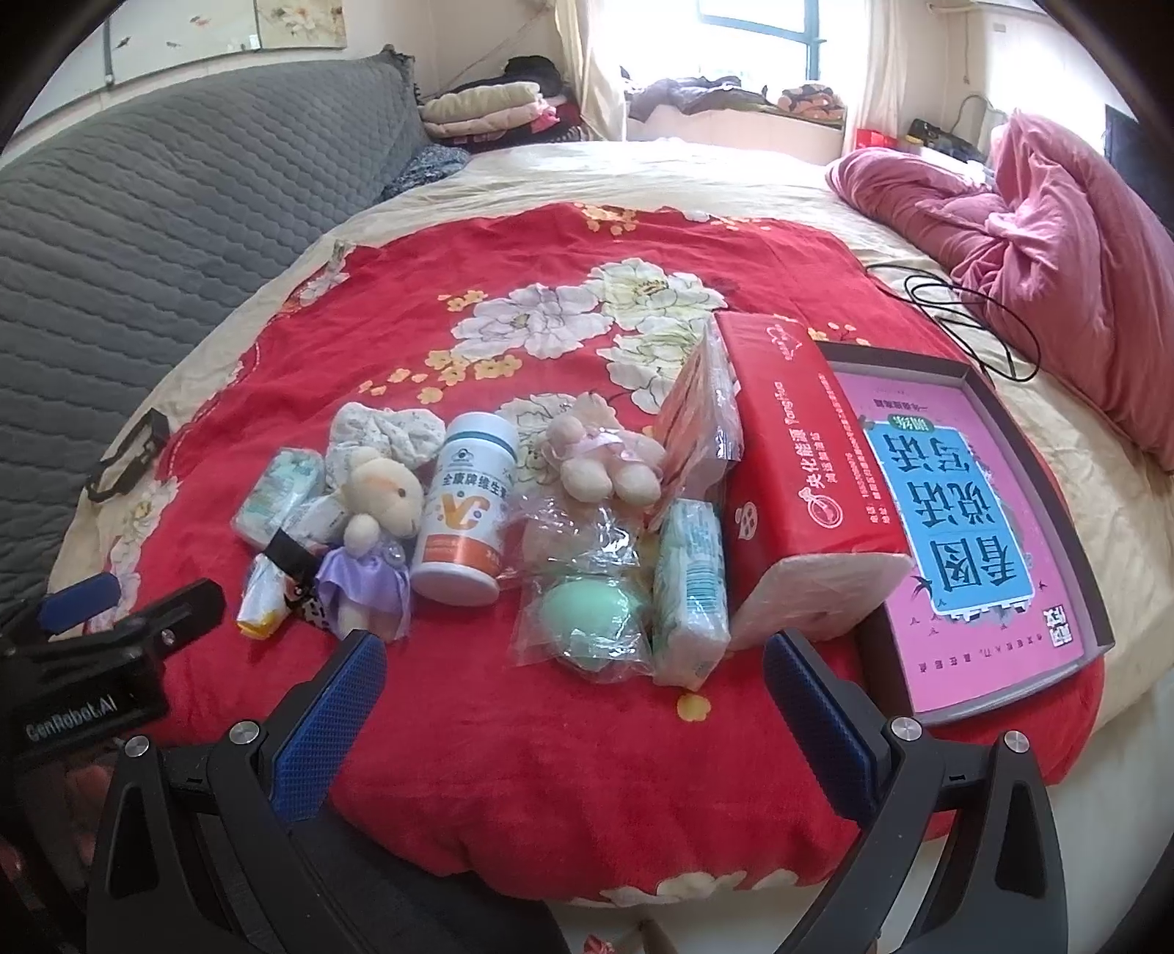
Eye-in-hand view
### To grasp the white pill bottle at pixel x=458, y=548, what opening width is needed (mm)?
around 45 mm

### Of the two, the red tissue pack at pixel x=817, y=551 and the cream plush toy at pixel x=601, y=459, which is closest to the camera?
the red tissue pack

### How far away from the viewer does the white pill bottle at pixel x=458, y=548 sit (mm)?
around 220 mm

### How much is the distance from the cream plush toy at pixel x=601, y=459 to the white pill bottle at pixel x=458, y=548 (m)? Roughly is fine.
around 0.08 m

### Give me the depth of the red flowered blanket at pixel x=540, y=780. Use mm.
around 173 mm

